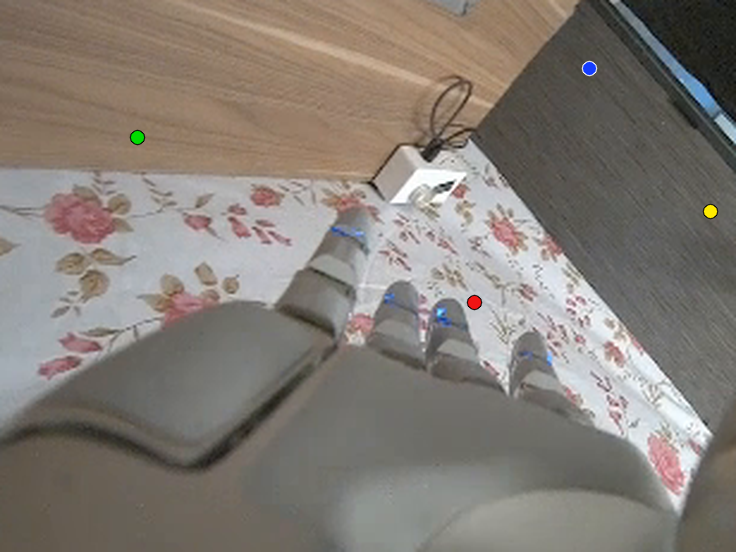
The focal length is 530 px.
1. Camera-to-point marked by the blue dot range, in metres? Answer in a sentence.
The depth at the point marked by the blue dot is 1.92 m.
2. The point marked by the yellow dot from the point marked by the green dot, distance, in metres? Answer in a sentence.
Taking depth into account, the point marked by the yellow dot and the point marked by the green dot are 1.79 m apart.
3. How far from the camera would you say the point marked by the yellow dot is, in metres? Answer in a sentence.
The z-distance from the camera to the point marked by the yellow dot is 1.65 m.
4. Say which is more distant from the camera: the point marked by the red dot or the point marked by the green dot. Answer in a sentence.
Of the point marked by the red dot and the point marked by the green dot, the more remote from the camera is the point marked by the red dot.
